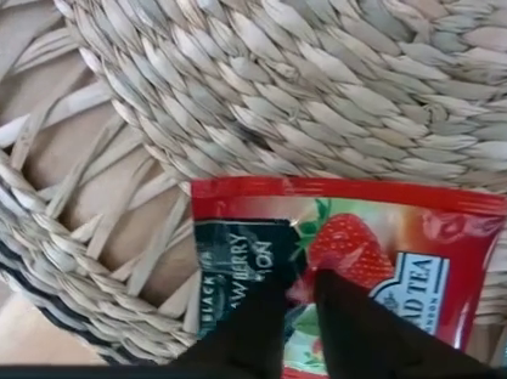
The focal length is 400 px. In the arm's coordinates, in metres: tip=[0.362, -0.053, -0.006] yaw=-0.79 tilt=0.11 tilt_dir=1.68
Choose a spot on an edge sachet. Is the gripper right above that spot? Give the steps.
Edge sachet: pixel (387, 262)
Where the gripper would land: (303, 291)
Offset right in the image ≈ 0.020 m
Offset up in the image ≈ 0.013 m
Image right, in the arm's axes = (cos(yaw), sin(yaw)) = (cos(-0.79), sin(-0.79)) = (0.704, -0.710)
Image up, in the arm's axes = (-sin(yaw), cos(yaw)) = (0.710, 0.704)
Move = offset right · image right + offset up · image up = 0.020 · (0.704, -0.710) + 0.013 · (0.710, 0.704) = (0.023, -0.005) m
Goal = tip + move = (0.362, -0.053) + (0.023, -0.005) = (0.385, -0.058) m
Distance to move = √(0.023² + (-0.005)²) = 0.024 m
Lined up (within 0.02 m)? 0.024 ≥ 0.02, so no
